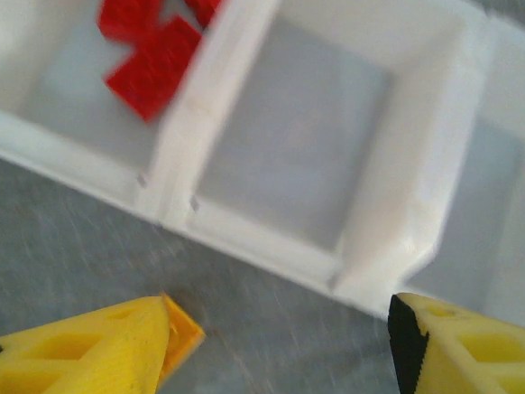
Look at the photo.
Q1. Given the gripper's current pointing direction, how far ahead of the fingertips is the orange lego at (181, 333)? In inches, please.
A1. 2.8 in

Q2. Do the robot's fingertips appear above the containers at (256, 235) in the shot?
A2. No

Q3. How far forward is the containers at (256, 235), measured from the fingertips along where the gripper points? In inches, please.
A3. 3.7 in

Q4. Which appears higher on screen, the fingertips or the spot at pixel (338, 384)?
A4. The fingertips

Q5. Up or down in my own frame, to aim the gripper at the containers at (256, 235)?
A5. Down

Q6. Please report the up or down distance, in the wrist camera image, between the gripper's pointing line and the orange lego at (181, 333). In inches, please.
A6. 3.6 in down

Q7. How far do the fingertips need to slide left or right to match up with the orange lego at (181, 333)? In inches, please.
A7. 2.0 in to the left

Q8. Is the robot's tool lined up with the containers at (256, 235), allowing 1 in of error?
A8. No

